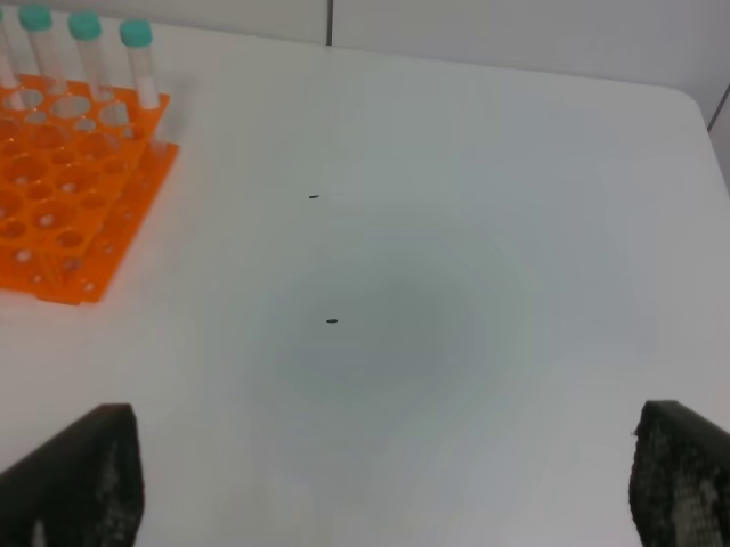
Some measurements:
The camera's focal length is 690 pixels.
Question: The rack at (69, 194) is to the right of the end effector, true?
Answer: nope

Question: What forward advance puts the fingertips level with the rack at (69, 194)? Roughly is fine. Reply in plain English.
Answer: In the pointing direction, the distance still to close between the jaws and the rack at (69, 194) is 0.34 metres.

